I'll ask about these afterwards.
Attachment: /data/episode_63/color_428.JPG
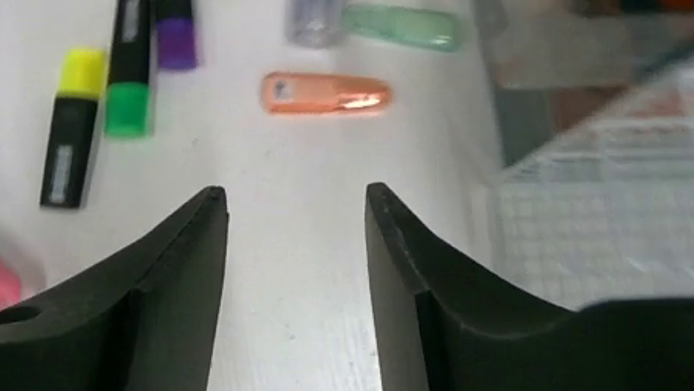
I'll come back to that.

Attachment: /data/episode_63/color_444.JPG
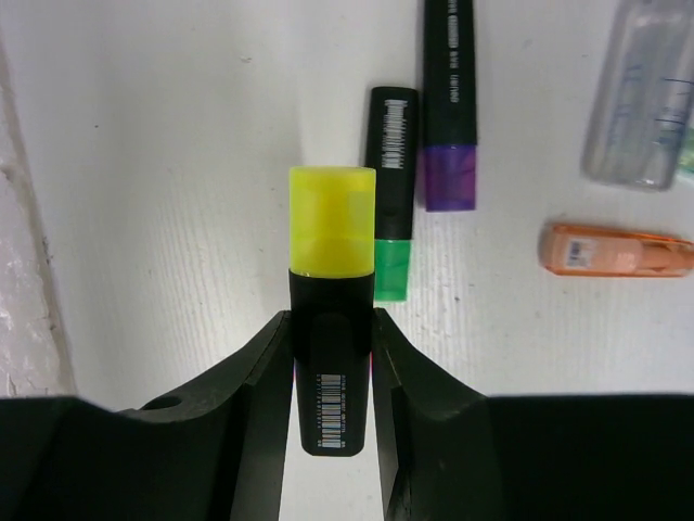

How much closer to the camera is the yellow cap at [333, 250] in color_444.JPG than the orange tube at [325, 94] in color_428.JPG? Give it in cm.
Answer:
28 centimetres
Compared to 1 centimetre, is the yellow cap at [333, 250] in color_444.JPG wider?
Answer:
yes
